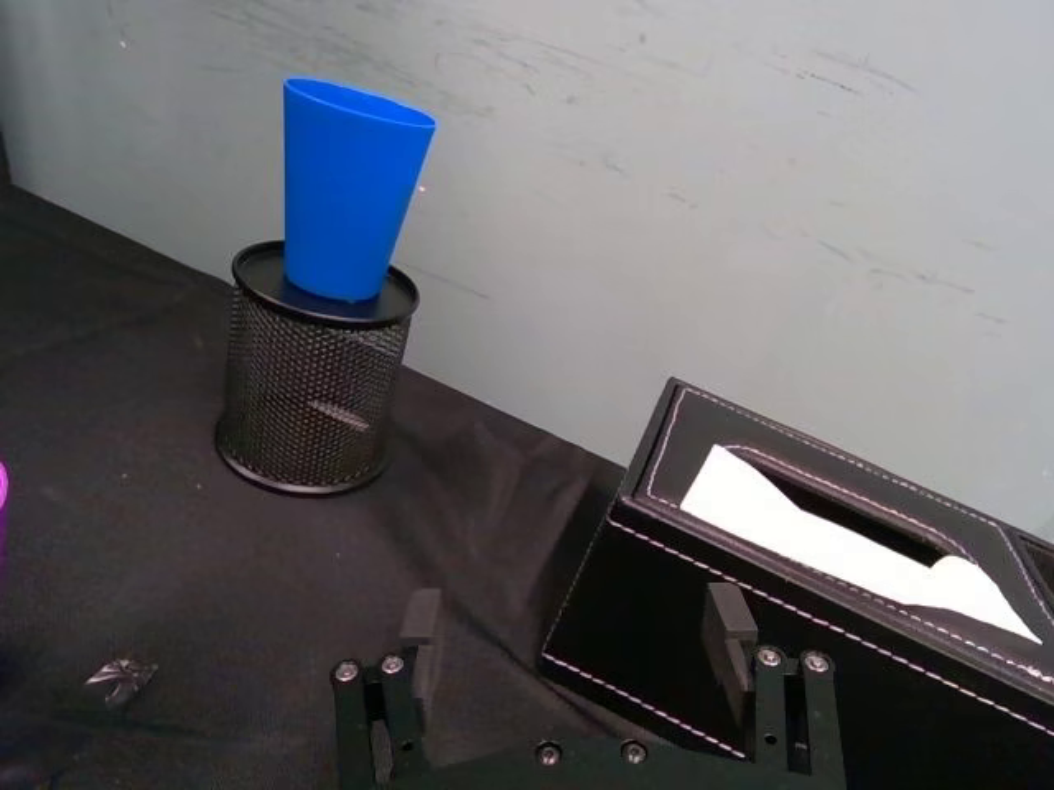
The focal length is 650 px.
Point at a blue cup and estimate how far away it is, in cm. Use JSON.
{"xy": [356, 147], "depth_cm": 24.8}
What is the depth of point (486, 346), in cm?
76.5
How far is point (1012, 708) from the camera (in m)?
0.216
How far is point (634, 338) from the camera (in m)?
0.704
